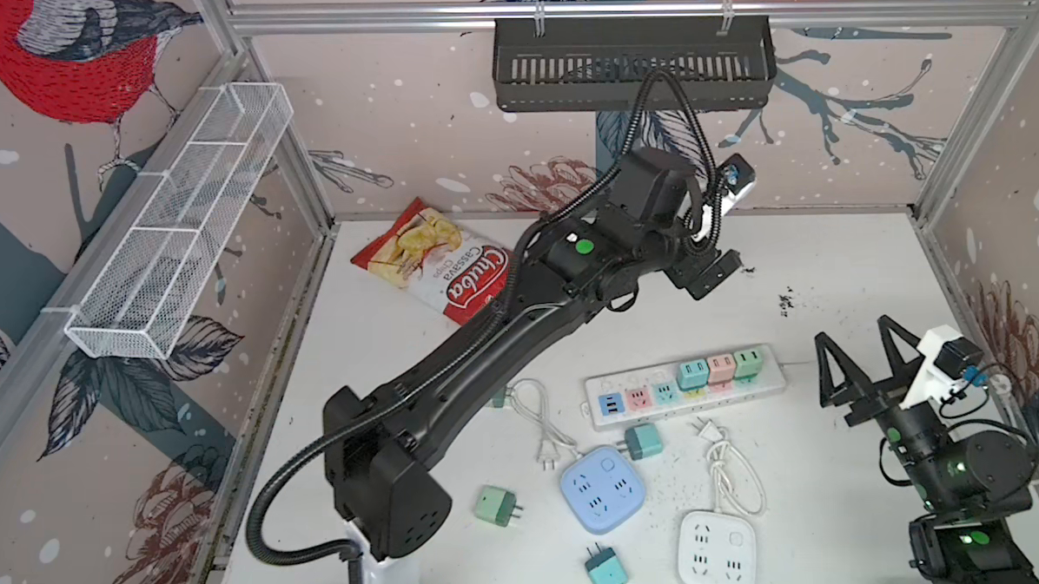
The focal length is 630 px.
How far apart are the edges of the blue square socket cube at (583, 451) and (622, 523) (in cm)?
11.0
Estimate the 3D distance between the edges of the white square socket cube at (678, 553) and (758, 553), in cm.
10.3
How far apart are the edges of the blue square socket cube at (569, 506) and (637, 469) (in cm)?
10.5
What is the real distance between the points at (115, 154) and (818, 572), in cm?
102.0
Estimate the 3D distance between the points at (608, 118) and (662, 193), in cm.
58.8
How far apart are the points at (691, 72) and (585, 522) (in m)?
0.733
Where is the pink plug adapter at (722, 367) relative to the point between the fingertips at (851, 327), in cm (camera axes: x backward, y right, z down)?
-20.9, -10.6, 7.9
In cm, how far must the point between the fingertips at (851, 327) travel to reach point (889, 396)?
10.4
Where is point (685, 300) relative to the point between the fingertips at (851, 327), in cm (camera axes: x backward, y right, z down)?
2.4, -19.5, -3.2
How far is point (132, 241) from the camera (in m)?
0.723
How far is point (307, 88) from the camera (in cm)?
107.2
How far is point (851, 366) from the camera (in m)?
0.658
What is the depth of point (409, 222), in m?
1.162
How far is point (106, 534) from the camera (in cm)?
75.7
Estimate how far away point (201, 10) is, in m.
0.917
